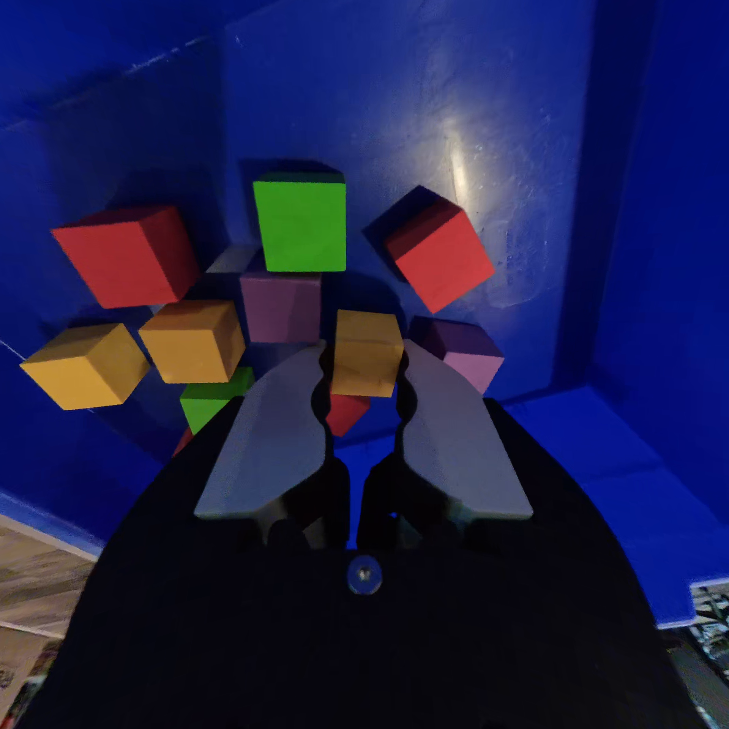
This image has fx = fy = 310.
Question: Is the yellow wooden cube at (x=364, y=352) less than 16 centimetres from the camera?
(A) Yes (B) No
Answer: (A) Yes

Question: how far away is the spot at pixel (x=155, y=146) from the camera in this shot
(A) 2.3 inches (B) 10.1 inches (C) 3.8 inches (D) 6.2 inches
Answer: (C) 3.8 inches

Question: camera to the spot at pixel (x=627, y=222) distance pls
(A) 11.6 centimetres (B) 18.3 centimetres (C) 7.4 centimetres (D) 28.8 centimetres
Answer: (A) 11.6 centimetres

